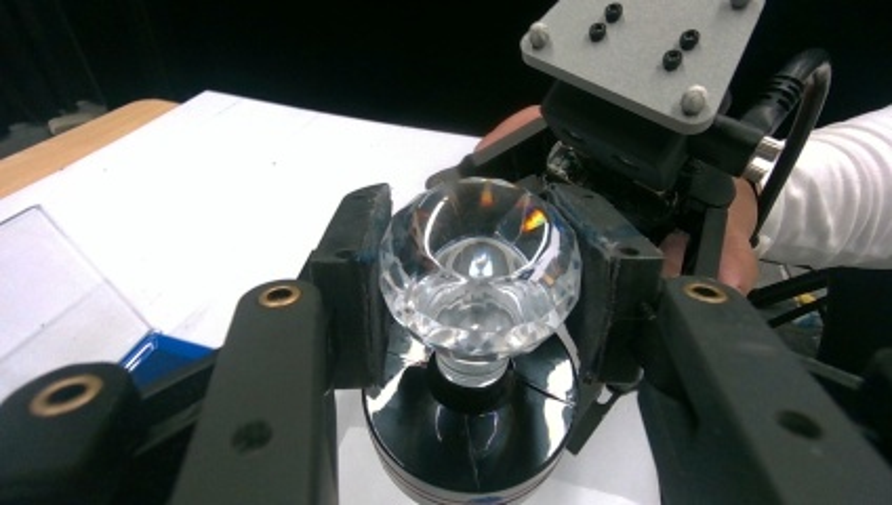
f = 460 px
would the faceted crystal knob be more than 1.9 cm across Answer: yes
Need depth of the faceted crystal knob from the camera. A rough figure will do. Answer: ~9 cm
